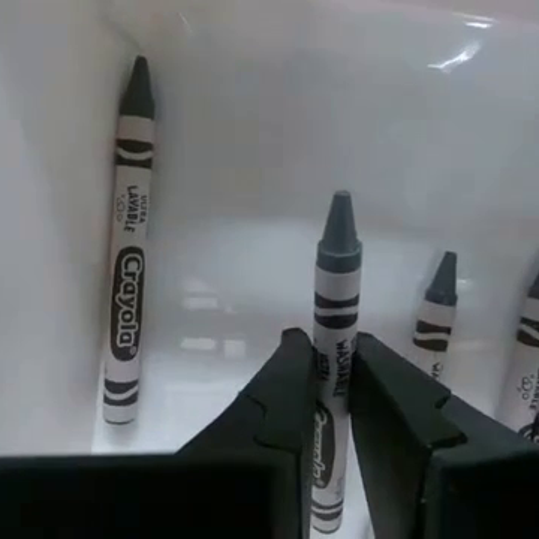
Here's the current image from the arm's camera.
To line the gripper up with the grey crayon at [337, 256], it should move 0.1 centimeters to the left and 2.4 centimeters up.
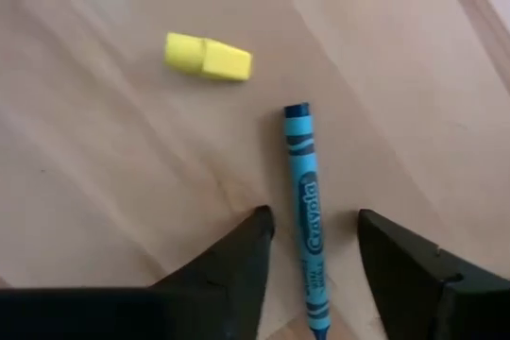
To line the gripper up with the thin blue paper-wrapped crayon, it should move 0.5 centimeters to the left and 1.5 centimeters up.
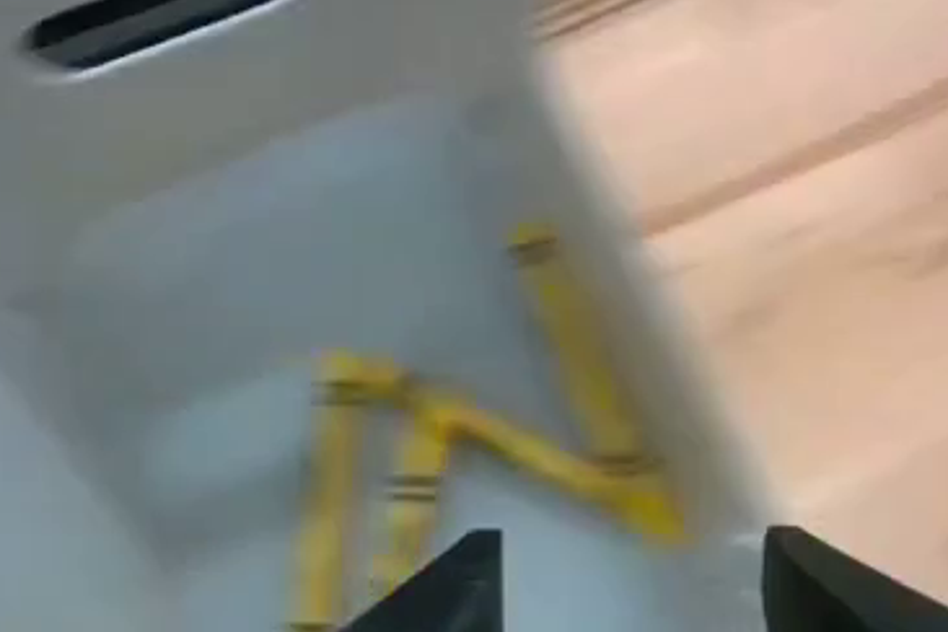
To line the gripper up with the white bin at [40, 291], it should move 13.4 centimeters to the left and 1.8 centimeters up.
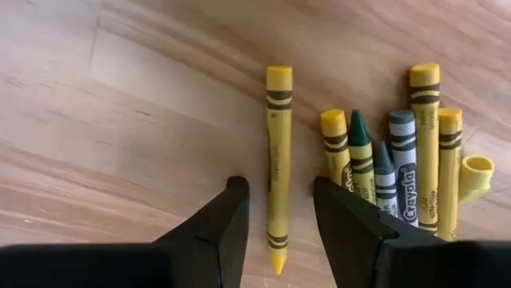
To line the gripper up with the lone yellow crayon, it should move 0.4 centimeters to the left and 1.2 centimeters up.
